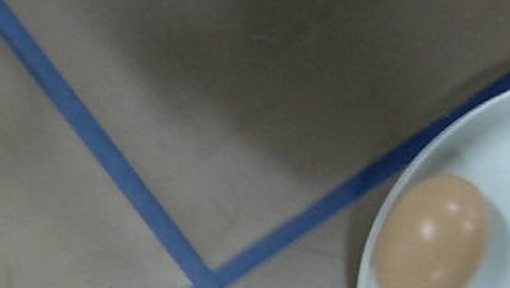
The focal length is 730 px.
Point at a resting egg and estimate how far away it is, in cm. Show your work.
Pixel: (430, 246)
Opposite edges: (387, 222), (478, 268)
Span in the image = √((478 - 387)² + (268 - 222)²) = 102 px
True span ≈ 4.3 cm
Depth = focal length · true span / span in the image = 730 · 4.3 / 102 = 30.8 cm
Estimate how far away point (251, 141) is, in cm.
29.4
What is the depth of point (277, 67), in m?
0.286
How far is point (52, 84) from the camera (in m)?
0.285
